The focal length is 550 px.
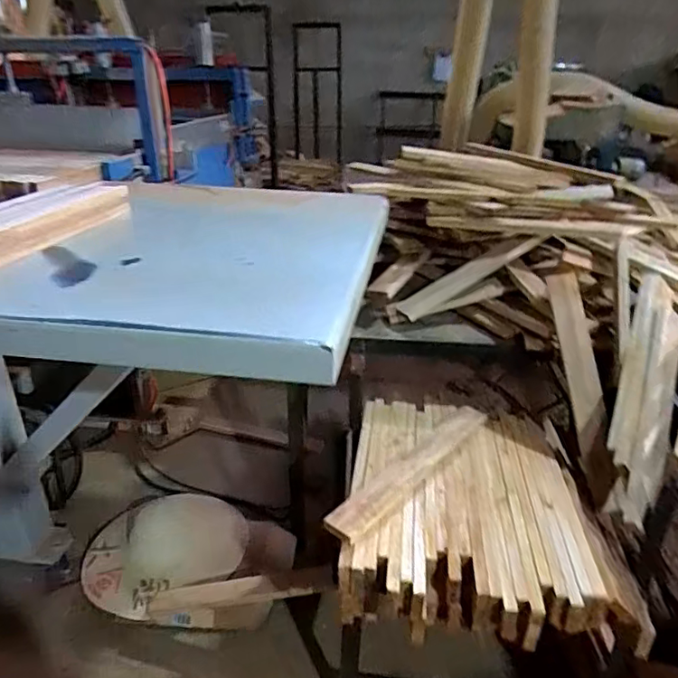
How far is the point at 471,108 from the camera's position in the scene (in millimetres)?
2492

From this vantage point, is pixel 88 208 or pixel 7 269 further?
pixel 88 208

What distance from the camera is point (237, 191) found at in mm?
1430

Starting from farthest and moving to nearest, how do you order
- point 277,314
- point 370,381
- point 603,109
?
point 603,109 > point 370,381 > point 277,314

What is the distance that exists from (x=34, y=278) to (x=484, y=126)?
2.289m

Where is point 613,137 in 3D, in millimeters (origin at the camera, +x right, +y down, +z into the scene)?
(1190, -872, 2367)

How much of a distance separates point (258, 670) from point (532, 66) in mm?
2277

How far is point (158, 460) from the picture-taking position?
193.5cm

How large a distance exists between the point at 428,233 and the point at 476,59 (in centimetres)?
114.6

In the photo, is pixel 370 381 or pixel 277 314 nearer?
pixel 277 314

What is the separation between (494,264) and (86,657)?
1.333 metres

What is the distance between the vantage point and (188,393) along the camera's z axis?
2106 mm

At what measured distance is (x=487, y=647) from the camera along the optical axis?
116.4 centimetres

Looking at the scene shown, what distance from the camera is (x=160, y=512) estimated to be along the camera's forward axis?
1.496 metres

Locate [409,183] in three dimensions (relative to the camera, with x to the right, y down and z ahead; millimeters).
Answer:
(200, -442, 1556)

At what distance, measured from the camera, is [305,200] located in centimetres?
139.5

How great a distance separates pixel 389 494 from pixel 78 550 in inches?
39.34

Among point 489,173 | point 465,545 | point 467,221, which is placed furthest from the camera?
point 489,173

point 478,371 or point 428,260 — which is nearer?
point 428,260

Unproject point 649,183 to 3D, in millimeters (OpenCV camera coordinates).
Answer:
(1380, -693, 2426)

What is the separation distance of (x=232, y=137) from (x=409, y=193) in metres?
1.181

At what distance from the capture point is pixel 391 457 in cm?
105.9

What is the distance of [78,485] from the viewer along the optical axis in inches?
68.49
